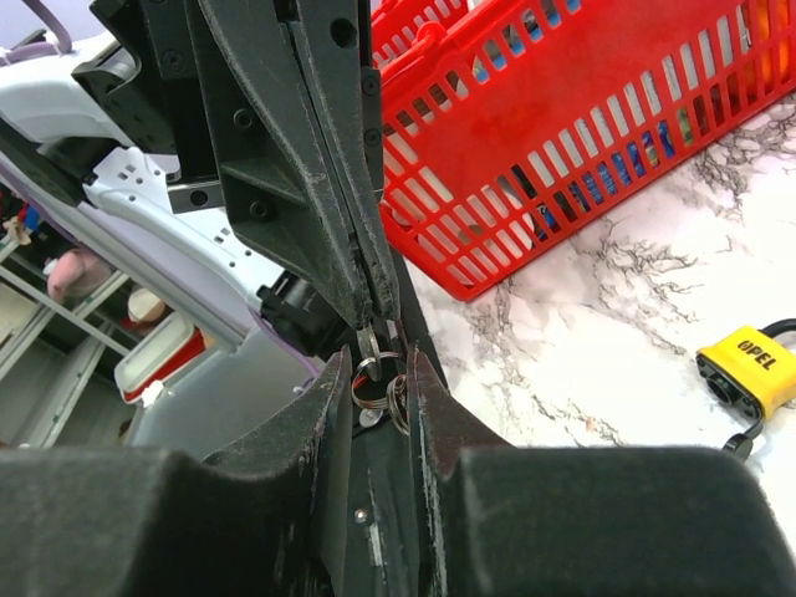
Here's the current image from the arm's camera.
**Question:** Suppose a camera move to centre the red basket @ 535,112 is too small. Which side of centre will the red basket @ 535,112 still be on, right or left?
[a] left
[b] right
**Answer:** b

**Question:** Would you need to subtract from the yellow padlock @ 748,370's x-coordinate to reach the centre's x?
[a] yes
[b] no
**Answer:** a

